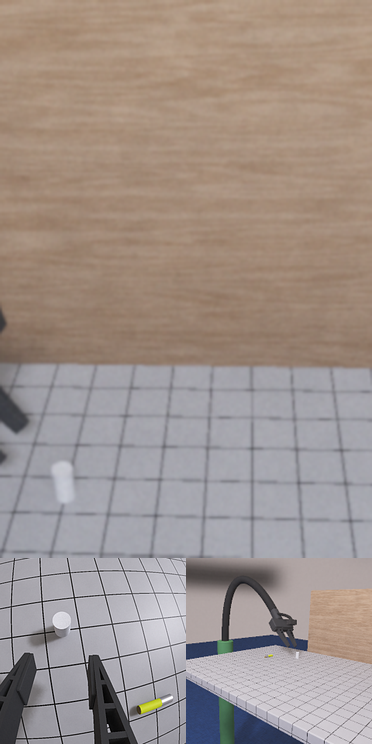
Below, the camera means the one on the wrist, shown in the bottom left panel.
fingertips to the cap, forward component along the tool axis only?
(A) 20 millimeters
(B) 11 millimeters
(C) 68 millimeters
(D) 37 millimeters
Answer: D
